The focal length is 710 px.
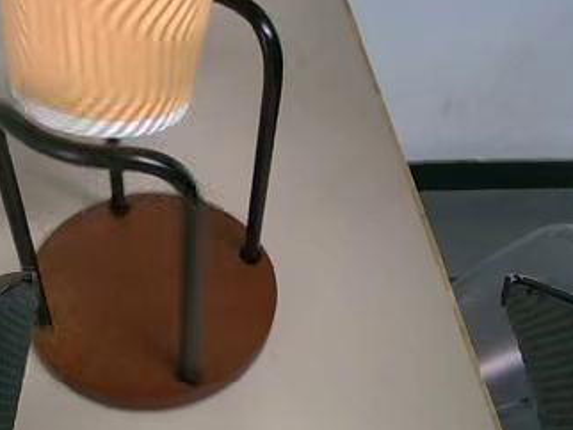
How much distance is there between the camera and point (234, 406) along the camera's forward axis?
0.878 feet

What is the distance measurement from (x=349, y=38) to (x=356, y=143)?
0.280 feet

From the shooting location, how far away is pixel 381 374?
28.5 centimetres

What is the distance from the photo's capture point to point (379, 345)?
0.962ft

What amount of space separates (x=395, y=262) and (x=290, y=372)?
0.075 meters

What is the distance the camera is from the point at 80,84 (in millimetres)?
188

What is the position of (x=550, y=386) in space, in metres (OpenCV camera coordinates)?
(0.035, 0.023, 0.098)

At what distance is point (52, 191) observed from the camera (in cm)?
32.0

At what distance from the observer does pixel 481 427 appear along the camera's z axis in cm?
27.8

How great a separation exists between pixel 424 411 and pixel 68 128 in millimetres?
174

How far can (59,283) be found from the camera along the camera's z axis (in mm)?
284

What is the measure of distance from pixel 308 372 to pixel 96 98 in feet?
0.475

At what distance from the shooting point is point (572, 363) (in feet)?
0.302

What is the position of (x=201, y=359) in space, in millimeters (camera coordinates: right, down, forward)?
(-33, 57, 270)

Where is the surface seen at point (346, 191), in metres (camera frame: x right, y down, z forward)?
(0.028, -0.011, 0.344)

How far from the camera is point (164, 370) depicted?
266 millimetres

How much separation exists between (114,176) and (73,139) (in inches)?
3.83

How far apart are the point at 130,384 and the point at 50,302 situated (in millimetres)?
50
